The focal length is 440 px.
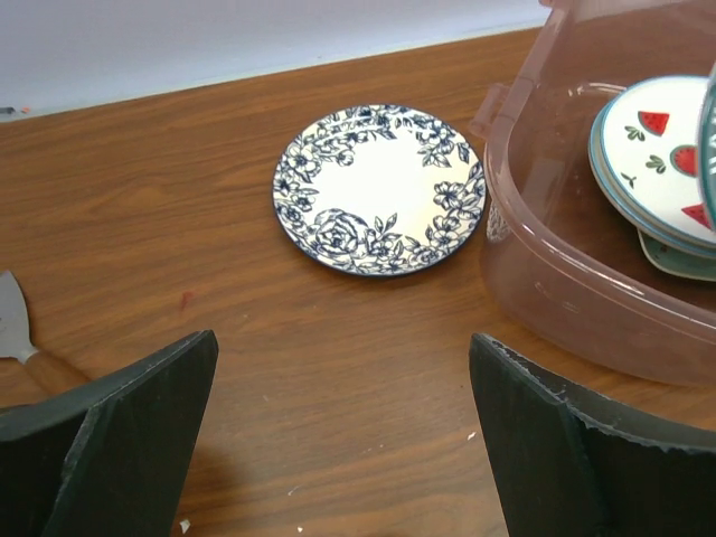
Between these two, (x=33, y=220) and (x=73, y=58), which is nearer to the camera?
(x=33, y=220)

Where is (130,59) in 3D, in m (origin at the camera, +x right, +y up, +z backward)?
(-0.289, 0.261, -0.530)

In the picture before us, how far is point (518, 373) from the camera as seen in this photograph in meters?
0.105

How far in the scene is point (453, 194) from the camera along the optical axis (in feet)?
1.470

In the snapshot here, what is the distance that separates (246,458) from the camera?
34.8cm

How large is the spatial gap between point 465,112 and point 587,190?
166 mm

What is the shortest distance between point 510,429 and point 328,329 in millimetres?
296

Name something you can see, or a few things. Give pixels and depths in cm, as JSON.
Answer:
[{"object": "blue-flowered plate", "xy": [379, 189], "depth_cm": 45.3}]

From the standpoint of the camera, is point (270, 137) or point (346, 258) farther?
point (270, 137)

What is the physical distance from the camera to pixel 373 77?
1.789 ft

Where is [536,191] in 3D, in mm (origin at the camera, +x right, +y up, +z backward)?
(181, 85, -460)

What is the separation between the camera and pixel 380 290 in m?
0.412

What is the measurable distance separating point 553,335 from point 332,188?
0.255 metres

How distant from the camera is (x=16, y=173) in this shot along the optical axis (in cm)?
48.7

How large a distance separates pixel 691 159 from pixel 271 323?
42.9cm

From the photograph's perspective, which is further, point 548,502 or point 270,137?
point 270,137

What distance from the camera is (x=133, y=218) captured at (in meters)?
0.455

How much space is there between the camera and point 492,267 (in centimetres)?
38.3
